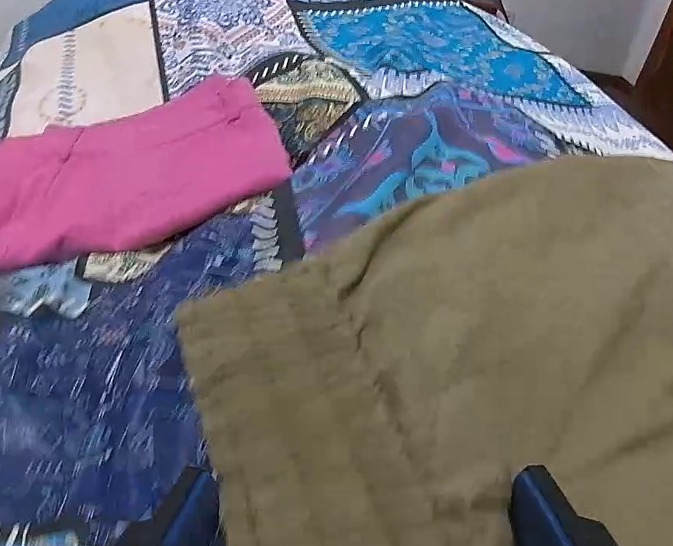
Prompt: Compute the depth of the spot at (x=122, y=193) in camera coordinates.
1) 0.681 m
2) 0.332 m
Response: 2

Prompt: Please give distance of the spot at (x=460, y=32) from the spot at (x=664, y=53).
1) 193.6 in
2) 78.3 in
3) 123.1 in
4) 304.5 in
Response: 2

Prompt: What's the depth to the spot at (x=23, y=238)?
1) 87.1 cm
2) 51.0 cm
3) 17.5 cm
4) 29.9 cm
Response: 4

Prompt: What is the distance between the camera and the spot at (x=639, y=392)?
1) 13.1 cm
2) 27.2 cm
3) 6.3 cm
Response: 1

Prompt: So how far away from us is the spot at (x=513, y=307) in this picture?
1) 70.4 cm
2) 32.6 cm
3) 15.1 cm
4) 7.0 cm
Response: 3

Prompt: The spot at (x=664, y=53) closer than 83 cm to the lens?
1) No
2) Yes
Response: 1

